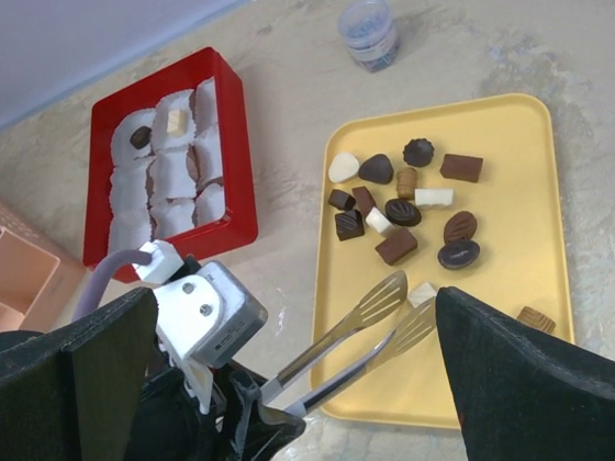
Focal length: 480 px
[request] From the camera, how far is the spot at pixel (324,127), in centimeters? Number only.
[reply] 55.3
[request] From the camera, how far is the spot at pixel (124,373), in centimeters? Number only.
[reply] 12.1
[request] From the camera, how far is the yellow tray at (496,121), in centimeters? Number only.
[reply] 46.9
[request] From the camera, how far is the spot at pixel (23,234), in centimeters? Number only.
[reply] 60.6
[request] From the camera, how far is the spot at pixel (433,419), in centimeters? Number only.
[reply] 39.4
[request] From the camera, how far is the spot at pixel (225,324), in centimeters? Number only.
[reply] 22.9
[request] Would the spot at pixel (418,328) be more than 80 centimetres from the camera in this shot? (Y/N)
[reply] N.
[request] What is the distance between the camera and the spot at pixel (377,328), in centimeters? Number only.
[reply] 44.2
